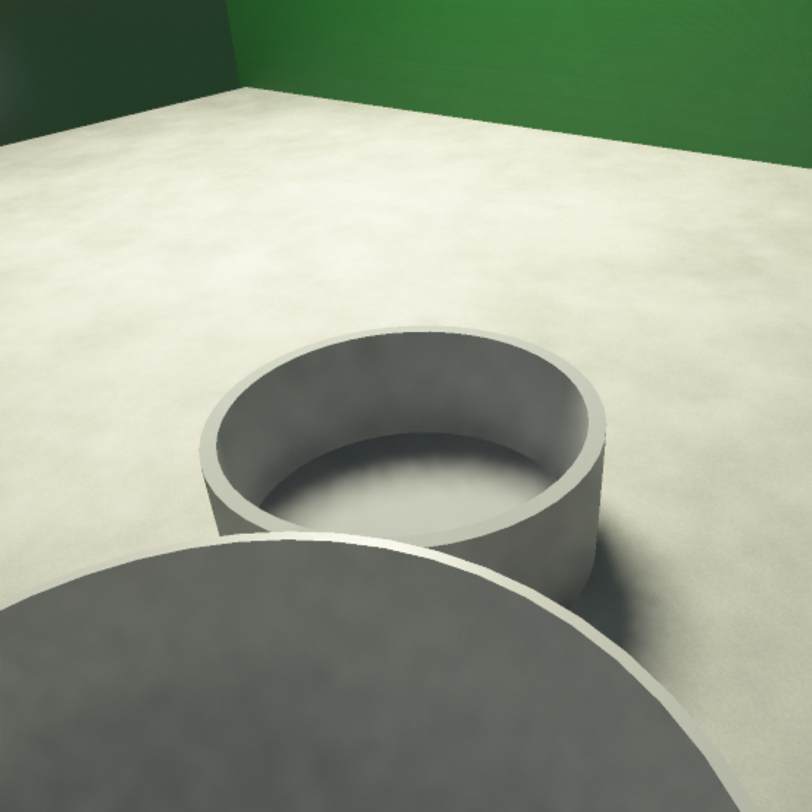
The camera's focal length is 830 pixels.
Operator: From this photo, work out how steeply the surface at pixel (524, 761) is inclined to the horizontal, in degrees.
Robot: 54 degrees
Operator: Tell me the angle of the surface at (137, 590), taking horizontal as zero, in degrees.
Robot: 86 degrees
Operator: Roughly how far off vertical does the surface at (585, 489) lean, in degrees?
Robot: 0 degrees
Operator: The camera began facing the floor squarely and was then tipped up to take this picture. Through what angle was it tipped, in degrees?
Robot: 58 degrees
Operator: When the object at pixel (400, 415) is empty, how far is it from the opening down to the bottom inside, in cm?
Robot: 4.2 cm
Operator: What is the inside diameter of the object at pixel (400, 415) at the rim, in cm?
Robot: 11.0 cm
